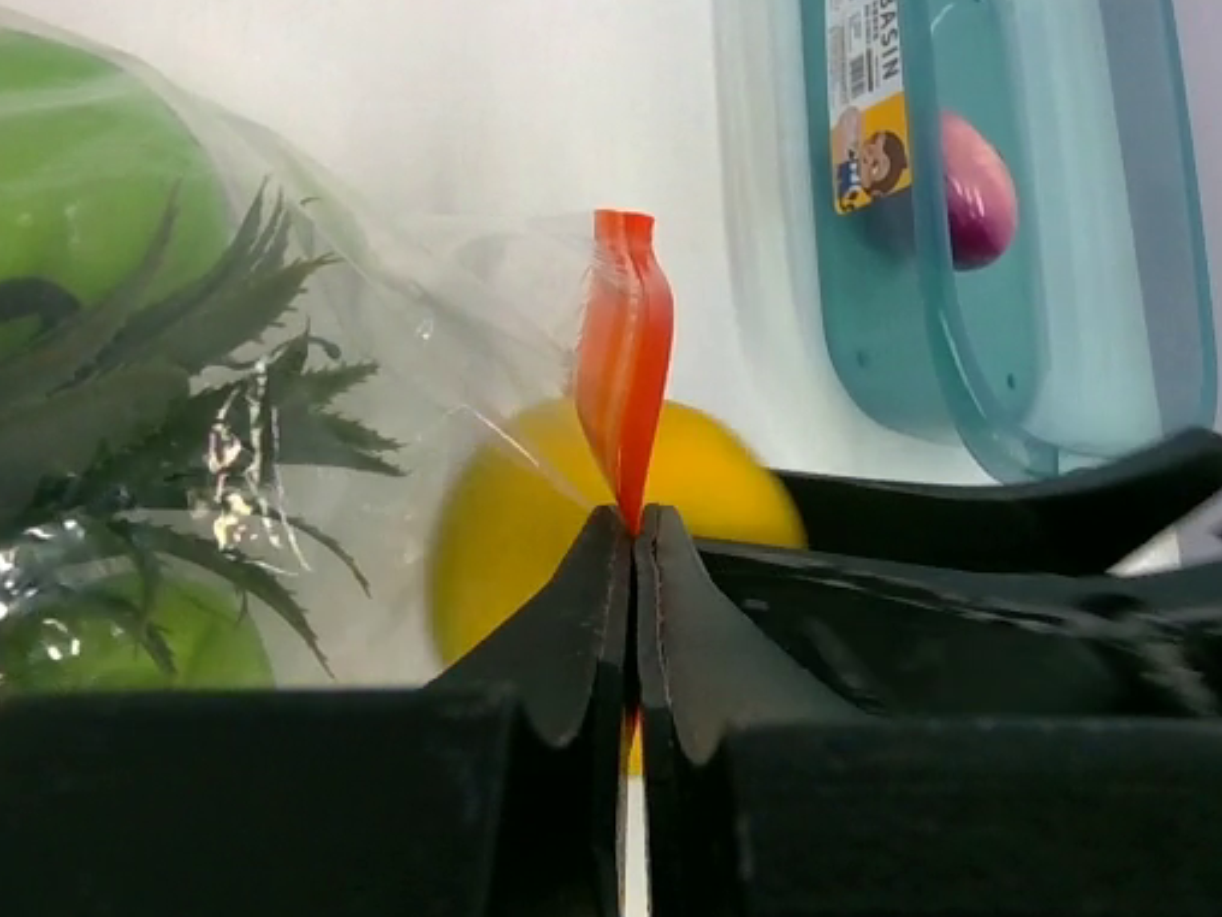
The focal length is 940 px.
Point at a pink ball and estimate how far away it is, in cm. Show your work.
Location: (982, 193)
Edge pixels: (975, 128), (986, 263)
Apparent size = √((986 − 975)² + (263 − 128)²) = 135 px
True size ≈ 6.0 cm
Distance = focal length × true size / apparent size = 940 × 6.0 / 135 = 41.8 cm
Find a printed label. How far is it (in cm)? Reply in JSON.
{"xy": [869, 126], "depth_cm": 39.6}
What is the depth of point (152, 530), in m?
0.257
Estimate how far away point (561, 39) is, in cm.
36.4
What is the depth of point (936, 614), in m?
0.145
